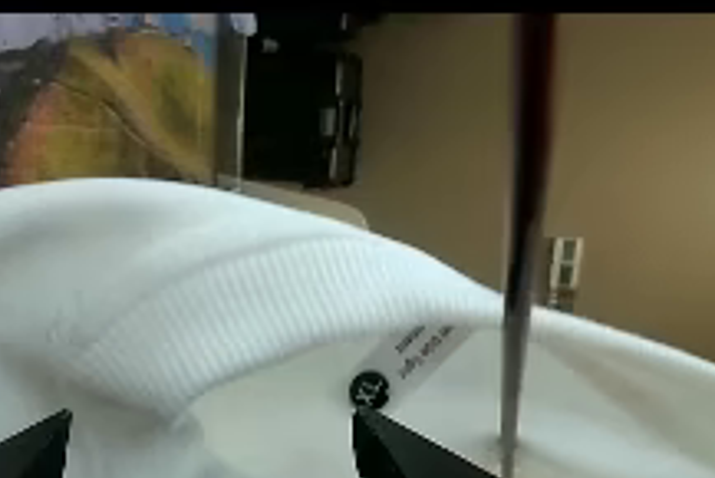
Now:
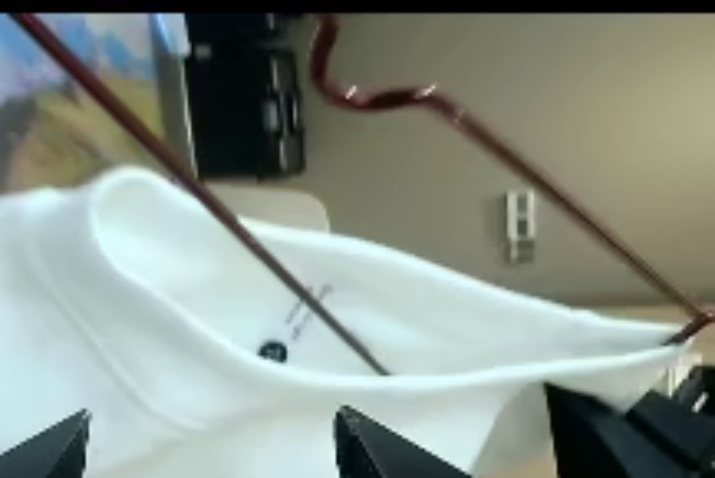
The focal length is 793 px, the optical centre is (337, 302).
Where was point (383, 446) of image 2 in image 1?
on the gripper
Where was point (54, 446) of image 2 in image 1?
on the gripper
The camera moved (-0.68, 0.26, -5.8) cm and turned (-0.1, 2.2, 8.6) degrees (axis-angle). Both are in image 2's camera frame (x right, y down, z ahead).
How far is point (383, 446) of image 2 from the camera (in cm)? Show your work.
Same point in image 1: it moves with the camera, so can't triangulate
Depth ≈ 14.1 cm
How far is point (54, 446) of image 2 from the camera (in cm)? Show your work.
Same point in image 1: it moves with the camera, so can't triangulate
Depth ≈ 13.9 cm
